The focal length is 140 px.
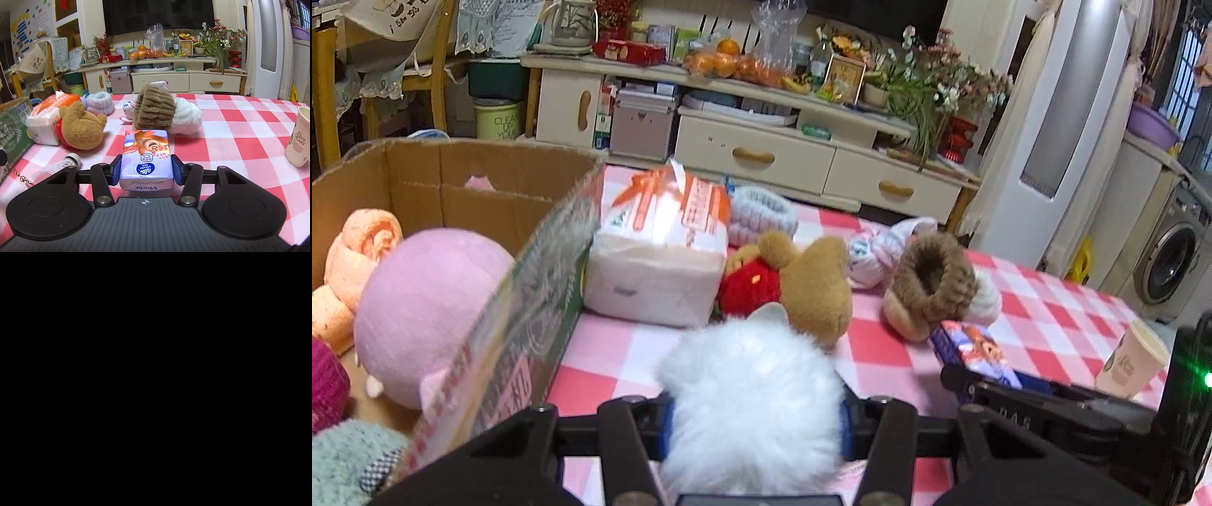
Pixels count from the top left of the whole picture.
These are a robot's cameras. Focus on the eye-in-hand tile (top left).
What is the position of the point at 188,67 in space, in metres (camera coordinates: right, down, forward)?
(0.332, -0.468, 1.149)

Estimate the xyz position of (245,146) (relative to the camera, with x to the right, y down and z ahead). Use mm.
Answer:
(139, 35, 174)

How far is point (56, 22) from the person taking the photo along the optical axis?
1306mm

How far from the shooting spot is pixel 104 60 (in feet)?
4.204

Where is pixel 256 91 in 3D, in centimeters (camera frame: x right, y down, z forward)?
(92.9, -26.4, 98.3)

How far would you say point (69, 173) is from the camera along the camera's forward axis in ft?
0.249

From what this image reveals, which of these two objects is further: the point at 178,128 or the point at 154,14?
the point at 154,14

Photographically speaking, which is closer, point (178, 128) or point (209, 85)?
point (178, 128)

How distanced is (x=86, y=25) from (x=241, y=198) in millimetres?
1884

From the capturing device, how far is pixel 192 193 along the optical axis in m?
0.061

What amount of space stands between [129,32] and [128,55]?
0.314 metres

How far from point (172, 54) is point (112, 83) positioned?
60.5 centimetres

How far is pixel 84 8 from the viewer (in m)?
1.193

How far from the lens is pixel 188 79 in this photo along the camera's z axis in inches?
45.45

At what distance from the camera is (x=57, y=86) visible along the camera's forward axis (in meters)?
1.484

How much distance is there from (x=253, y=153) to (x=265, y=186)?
0.058 meters

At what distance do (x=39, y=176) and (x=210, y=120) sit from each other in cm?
28.9

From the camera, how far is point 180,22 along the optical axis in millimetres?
1107

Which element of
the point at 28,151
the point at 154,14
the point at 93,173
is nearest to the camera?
the point at 93,173

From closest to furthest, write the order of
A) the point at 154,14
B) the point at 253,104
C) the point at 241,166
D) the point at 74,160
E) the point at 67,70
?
the point at 241,166 → the point at 74,160 → the point at 253,104 → the point at 154,14 → the point at 67,70

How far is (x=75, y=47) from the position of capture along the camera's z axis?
1.503 m

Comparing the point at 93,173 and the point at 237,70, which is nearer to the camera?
the point at 93,173

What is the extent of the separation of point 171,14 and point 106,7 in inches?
27.03
